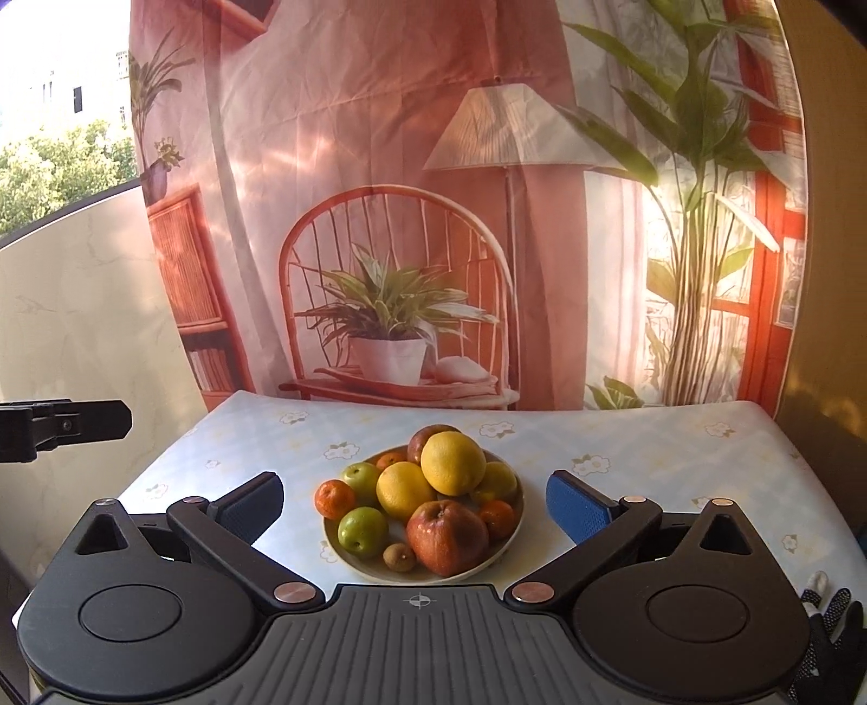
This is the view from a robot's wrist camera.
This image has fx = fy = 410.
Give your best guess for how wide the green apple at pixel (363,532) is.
4.5 cm
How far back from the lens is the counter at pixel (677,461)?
38.9 cm
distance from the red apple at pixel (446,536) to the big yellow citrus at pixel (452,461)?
6.6 cm
